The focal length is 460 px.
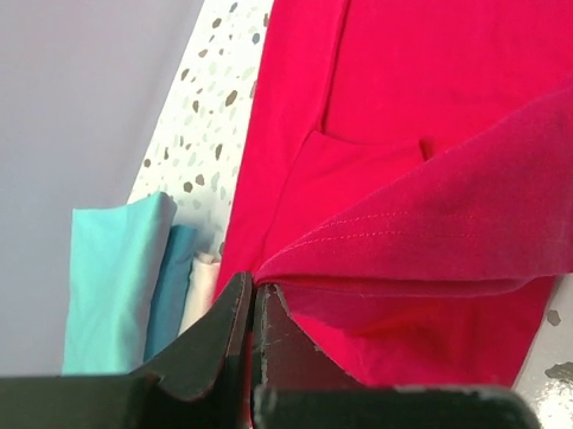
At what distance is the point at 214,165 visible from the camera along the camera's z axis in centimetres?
50.7

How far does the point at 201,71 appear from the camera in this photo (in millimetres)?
574

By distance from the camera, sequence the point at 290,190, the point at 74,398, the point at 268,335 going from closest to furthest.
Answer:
the point at 74,398 < the point at 268,335 < the point at 290,190

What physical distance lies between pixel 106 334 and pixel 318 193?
22.4cm

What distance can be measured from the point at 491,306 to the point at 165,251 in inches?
11.35

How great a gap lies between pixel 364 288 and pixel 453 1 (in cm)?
26.8

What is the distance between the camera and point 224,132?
1.659ft

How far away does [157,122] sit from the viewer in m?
0.64

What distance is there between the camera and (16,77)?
1.751 feet

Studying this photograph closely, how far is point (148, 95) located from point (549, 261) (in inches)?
22.23

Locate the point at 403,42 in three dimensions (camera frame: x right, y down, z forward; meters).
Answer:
(0.091, -0.134, 0.357)

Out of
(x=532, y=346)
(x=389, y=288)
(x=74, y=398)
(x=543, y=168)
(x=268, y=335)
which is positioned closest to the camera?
(x=74, y=398)

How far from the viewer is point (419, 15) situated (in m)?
0.35

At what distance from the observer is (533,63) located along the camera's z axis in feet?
0.93

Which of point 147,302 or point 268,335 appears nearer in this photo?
point 268,335

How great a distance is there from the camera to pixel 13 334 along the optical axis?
0.63 metres

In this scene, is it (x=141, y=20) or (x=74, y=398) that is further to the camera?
(x=141, y=20)

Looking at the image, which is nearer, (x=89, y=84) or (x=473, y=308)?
(x=473, y=308)

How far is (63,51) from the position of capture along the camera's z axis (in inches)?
21.90

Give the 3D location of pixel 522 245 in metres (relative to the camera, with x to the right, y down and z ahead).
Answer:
(0.098, 0.013, 0.193)

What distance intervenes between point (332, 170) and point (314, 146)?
0.103ft

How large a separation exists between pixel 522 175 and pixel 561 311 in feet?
0.33

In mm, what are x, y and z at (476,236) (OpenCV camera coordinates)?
(73, 8, 178)
